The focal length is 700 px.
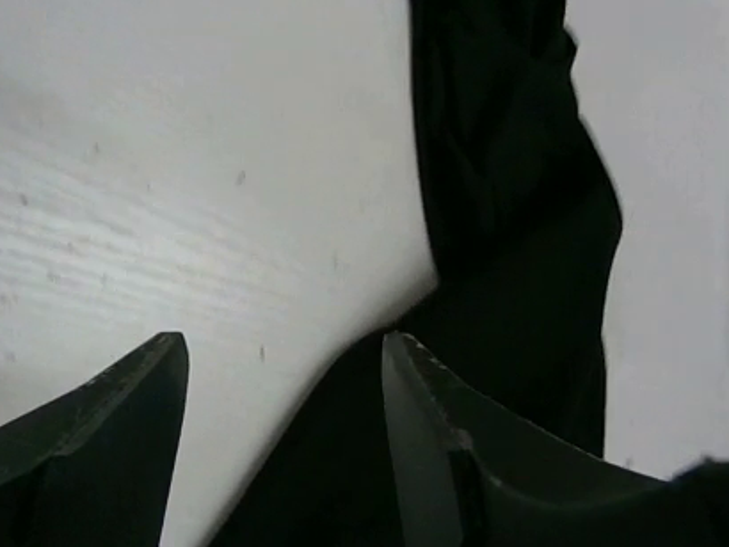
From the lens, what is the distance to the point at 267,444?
254 mm

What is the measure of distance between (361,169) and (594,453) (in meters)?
0.236

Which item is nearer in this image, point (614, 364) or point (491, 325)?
point (491, 325)

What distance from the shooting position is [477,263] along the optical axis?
32.9cm

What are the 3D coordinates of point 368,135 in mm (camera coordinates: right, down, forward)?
(2, -59, 297)

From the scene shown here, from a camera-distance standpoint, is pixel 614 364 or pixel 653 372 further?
pixel 653 372

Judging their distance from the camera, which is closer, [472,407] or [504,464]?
[504,464]

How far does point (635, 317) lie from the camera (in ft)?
1.543

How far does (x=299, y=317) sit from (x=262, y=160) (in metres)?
0.061

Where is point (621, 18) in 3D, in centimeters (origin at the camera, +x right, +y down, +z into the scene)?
(16.8, -16.8, 47.0)

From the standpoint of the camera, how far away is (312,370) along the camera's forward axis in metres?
0.270

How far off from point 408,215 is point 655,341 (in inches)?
10.29

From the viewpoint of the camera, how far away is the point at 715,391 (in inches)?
22.29

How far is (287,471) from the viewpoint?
249 mm

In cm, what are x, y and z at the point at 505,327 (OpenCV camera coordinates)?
(6.6, 2.6, 33.5)

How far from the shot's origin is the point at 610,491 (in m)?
0.070

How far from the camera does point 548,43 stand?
373 mm

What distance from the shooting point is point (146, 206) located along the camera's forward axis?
222 millimetres

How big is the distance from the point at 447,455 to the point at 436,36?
277 millimetres

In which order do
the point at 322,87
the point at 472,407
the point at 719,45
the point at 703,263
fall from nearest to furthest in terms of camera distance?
the point at 472,407, the point at 322,87, the point at 703,263, the point at 719,45

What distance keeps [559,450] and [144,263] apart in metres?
0.167

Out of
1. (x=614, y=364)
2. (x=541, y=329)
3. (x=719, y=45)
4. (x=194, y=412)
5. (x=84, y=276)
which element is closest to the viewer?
(x=84, y=276)

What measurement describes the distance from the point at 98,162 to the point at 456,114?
17.7 centimetres
